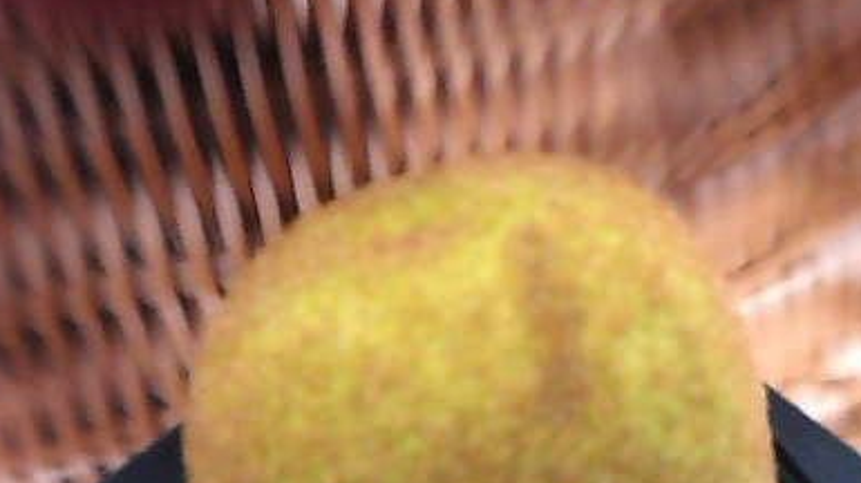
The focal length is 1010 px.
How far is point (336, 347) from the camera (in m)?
0.090
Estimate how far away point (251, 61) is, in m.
0.144
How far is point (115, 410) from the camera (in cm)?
15.4
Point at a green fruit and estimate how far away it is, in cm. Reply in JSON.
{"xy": [477, 432], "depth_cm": 8.9}
